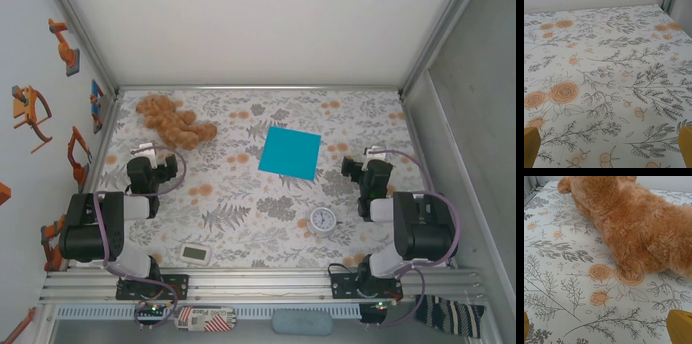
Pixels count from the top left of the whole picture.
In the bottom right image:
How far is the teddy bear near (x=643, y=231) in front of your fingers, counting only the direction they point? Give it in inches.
Roughly 2.7 inches.

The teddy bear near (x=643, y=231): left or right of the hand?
Right.

